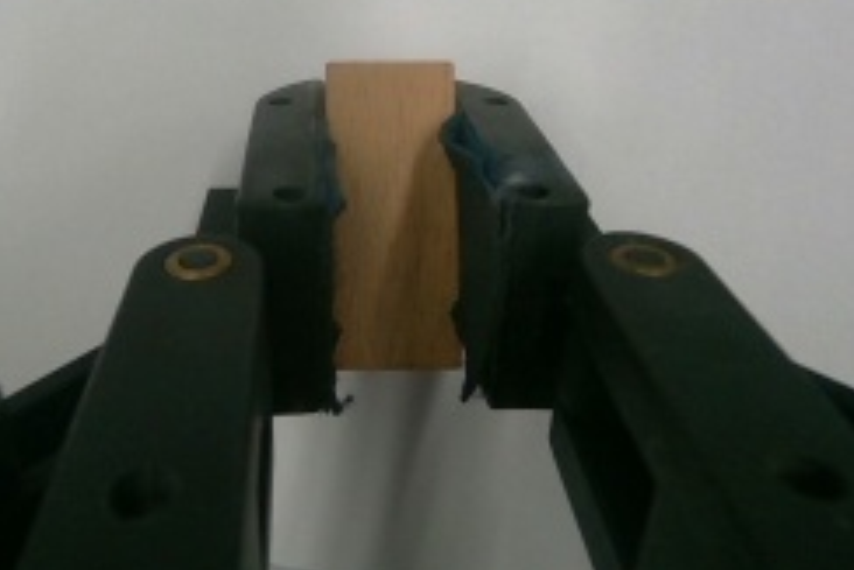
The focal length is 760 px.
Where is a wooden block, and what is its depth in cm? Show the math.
Location: (390, 99)
Edge pixels: (389, 63), (397, 367)
Span in the image = sqrt((397 - 389)**2 + (367 - 63)**2) = 304 px
Actual span ~ 3.9 cm
Depth = focal length * actual span / span in the image = 760 * 3.9 / 304 = 9.8 cm
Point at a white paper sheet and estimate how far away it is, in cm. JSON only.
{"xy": [757, 68], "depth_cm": 11.1}
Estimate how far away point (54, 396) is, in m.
0.071
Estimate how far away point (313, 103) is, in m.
0.097
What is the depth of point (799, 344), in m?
0.107
